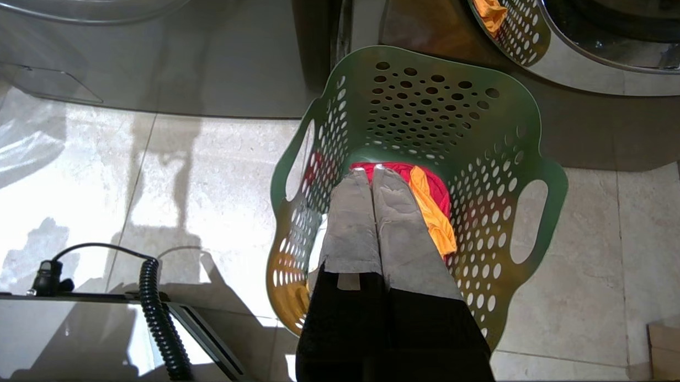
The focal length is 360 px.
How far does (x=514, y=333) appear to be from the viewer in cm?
68.0

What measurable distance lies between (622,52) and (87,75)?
2.723 feet

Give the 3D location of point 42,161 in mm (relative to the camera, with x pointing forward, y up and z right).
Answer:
(751, 63, -634)

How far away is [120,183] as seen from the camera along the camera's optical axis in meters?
0.743

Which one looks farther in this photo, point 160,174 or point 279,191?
point 160,174

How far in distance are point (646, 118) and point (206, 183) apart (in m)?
0.788

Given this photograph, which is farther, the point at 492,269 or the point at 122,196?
the point at 122,196

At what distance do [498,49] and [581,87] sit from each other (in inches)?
5.34

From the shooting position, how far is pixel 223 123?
2.574 feet

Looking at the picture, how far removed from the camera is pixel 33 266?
0.692 metres

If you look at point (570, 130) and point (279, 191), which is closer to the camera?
point (279, 191)

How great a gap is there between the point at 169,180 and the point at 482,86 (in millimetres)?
624

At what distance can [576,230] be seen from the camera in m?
0.740

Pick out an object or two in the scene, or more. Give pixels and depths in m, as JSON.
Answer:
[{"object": "red garment", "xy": [440, 192], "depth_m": 0.640}]

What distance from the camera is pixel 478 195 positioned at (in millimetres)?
580

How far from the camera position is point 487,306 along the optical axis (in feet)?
1.445

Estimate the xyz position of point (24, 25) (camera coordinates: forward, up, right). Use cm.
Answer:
(52.5, 24.5, -46.7)

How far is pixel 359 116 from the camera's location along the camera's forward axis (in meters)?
0.606
